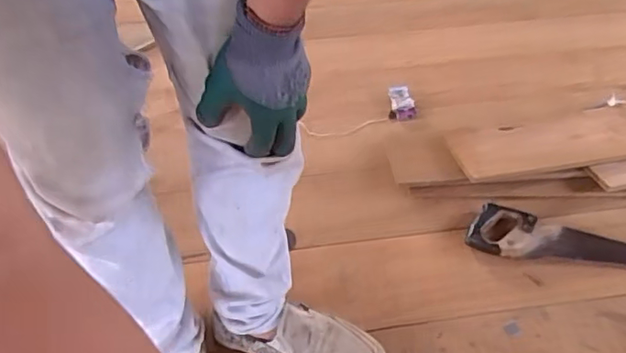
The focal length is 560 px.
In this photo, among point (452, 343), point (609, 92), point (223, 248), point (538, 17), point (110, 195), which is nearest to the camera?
point (110, 195)

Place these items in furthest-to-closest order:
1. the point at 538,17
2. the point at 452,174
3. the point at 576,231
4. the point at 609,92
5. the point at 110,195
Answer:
1. the point at 538,17
2. the point at 609,92
3. the point at 452,174
4. the point at 576,231
5. the point at 110,195

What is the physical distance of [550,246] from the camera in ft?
3.207

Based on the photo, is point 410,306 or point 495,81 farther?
point 495,81

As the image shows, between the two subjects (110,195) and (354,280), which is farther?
(354,280)

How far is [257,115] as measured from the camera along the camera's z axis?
0.597m

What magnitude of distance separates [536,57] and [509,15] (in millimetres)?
234

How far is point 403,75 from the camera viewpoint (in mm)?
1418

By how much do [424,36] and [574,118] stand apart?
518 mm

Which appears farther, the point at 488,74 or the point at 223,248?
the point at 488,74

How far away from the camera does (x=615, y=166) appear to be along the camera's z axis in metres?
1.079

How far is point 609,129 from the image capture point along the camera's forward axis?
3.795 feet

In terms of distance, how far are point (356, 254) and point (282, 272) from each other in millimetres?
204

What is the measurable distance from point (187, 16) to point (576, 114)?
0.974m

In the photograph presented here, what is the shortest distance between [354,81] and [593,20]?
762mm

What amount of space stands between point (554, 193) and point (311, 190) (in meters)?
0.462

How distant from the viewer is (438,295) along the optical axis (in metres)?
0.919

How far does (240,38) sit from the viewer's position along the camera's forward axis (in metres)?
0.541

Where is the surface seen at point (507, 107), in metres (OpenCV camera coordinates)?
(0.431, -0.151, 1.251)

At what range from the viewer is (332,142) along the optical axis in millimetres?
1175

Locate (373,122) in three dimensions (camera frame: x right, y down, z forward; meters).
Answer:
(0.134, -0.118, 1.249)

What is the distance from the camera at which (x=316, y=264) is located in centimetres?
94.9

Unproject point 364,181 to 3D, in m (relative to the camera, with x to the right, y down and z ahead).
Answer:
(0.101, 0.010, 1.106)
